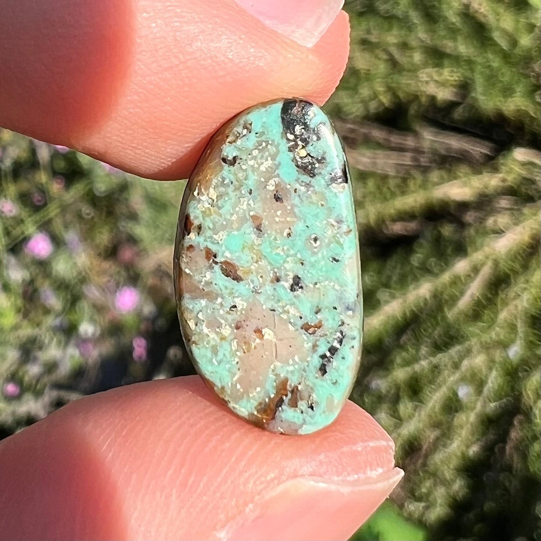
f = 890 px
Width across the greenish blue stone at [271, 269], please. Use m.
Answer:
around 0.012 meters
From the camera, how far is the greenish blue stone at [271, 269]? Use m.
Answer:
around 0.061 meters
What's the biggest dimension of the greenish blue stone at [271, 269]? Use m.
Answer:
around 0.023 meters
